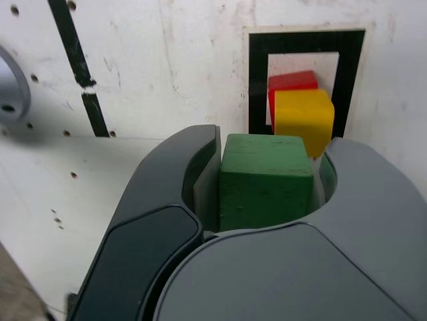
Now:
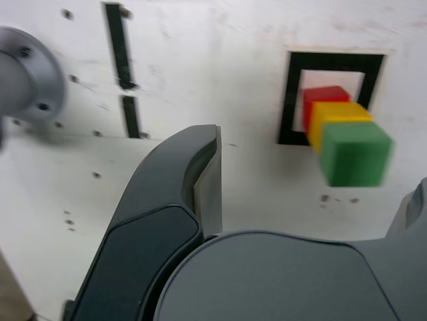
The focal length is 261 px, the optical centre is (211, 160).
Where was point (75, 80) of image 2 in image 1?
[35, 79]
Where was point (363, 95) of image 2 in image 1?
[342, 78]
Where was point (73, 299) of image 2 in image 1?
[76, 293]
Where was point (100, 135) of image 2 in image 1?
[69, 135]
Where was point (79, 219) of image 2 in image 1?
[66, 217]
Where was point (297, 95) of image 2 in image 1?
[267, 84]
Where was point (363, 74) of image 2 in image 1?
[338, 54]
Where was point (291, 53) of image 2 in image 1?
[251, 36]
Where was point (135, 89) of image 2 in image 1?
[94, 86]
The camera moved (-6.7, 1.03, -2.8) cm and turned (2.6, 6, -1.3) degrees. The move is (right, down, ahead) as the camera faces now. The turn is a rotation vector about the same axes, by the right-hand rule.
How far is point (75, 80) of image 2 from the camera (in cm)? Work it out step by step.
Match in image 1: (35, 79)
Lens distortion: small
Corrected for the turn = (35, 79) rotated by (-2.6, -6, 1.3) degrees = (-3, 81)
Parallax in x = -3 − 75 = -78 px
Pixels from centre = -3 − 211 = -214 px
Depth = (focal length × move right − pixels from centre × move ahead) / parallax = (261 × (-6.7) − (-214) × (-2.8)) / (-78) = (-1748.7 − 599.2) / (-78) = -2347.9 / (-78) = 30.1 cm
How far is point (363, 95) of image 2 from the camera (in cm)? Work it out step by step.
Match in image 1: (342, 78)
Lens distortion: small
Corrected for the turn = (342, 78) rotated by (-2.6, -6, 1.3) degrees = (310, 97)
Parallax in x = 310 − 363 = -53 px
Pixels from centre = 310 − 211 = 99 px
Depth = (focal length × move right − pixels from centre × move ahead) / parallax = (261 × (-6.7) − 99 × (-2.8)) / (-53) = (-1748.7 − (-277.2)) / (-53) = -1471.5 / (-53) = 27.8 cm
